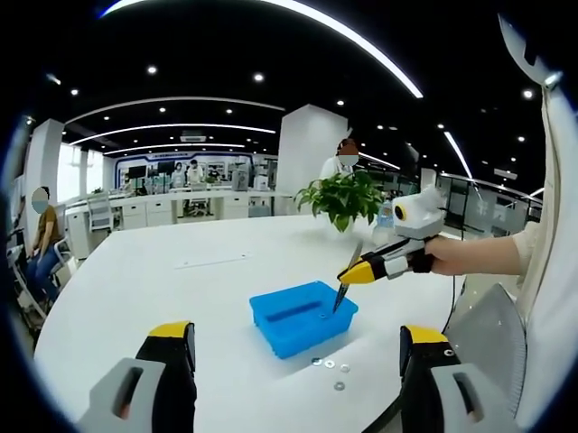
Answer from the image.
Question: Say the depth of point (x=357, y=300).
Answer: 42 centimetres

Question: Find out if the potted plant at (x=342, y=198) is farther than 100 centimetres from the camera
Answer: no

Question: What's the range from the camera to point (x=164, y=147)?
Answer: 445 centimetres

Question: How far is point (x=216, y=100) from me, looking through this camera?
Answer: 279 centimetres

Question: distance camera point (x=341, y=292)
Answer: 27 centimetres

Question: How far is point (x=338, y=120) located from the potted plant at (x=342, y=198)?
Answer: 319 centimetres

